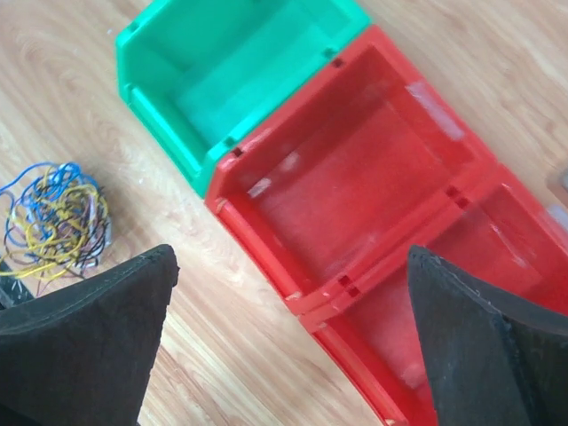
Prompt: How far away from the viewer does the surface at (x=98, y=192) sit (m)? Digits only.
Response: 0.35

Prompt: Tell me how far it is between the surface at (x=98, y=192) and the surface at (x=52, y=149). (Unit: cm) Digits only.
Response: 8

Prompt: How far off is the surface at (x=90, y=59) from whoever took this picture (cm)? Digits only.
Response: 37

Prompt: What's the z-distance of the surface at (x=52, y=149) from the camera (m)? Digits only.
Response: 0.38

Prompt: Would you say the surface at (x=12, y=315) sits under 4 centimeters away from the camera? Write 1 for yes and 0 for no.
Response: 0

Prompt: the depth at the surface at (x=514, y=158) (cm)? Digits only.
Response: 30

